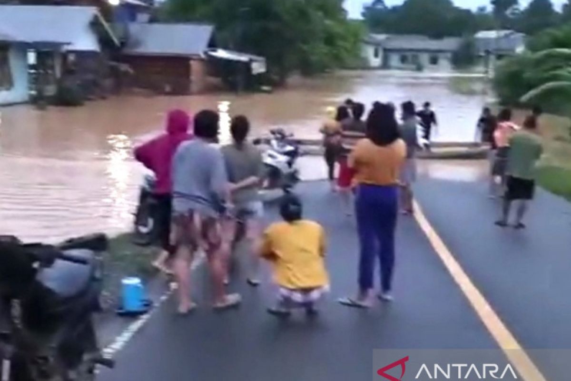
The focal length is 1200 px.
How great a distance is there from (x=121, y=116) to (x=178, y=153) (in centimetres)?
3395

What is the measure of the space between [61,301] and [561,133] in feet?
97.6

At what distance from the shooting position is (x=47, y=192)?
20.6 meters

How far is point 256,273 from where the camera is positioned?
36.7ft

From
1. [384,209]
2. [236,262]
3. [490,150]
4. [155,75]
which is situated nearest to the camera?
[384,209]

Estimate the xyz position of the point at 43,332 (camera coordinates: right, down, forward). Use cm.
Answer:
(-123, 72, 606)

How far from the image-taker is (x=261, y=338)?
28.0ft

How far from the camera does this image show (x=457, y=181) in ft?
72.1

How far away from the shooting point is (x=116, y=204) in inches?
736

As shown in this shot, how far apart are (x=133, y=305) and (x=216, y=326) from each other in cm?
76

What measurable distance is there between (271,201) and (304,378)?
9395 millimetres

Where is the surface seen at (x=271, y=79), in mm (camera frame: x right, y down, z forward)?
(-826, -6537, 70500)

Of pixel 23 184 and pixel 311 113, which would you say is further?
pixel 311 113

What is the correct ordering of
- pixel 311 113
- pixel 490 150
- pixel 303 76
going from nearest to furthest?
pixel 490 150 → pixel 311 113 → pixel 303 76

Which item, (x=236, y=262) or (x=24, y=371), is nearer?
(x=24, y=371)

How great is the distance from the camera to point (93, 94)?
53156 mm

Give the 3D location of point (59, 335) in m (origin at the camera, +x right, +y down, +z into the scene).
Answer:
(-1.17, 0.74, 6.18)

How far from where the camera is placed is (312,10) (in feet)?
232

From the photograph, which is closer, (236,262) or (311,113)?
(236,262)

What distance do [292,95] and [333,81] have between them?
1840 cm

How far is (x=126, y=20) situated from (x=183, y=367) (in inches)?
2325

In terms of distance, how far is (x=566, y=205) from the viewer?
17.7m

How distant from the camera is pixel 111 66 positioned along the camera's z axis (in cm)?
5731
